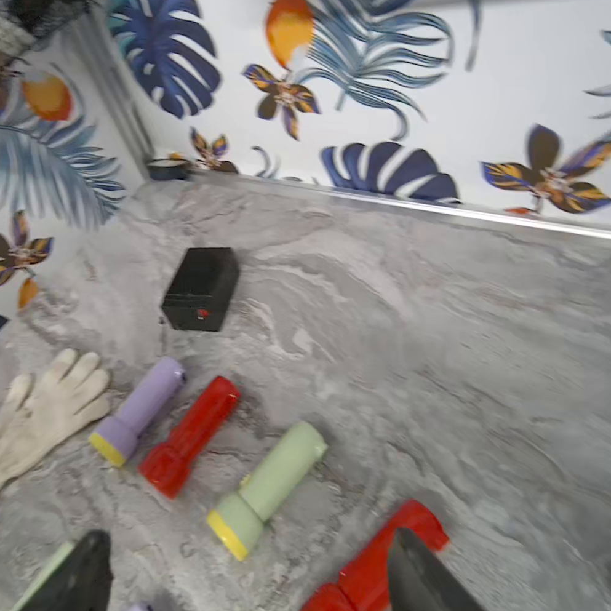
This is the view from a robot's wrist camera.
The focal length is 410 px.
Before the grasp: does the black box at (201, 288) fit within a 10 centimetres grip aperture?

yes

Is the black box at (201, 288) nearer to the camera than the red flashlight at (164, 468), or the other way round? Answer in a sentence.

The red flashlight at (164, 468) and the black box at (201, 288) differ in depth, and the closer of them is the red flashlight.

